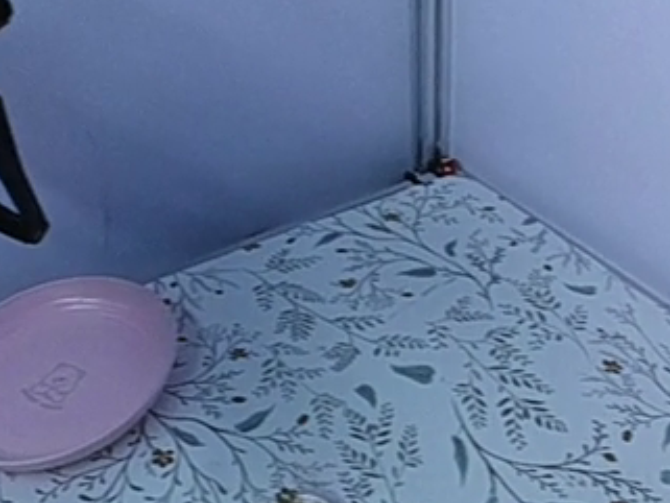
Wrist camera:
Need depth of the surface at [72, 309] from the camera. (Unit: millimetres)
Approximately 559 millimetres
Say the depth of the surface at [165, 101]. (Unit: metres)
Approximately 0.614 metres
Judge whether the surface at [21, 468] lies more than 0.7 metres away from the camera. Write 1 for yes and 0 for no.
0
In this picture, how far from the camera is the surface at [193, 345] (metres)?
Approximately 0.533 metres
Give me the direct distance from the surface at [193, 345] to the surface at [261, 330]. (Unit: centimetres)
Approximately 5.4 centimetres
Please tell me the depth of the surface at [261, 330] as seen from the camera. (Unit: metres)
Approximately 0.542 metres
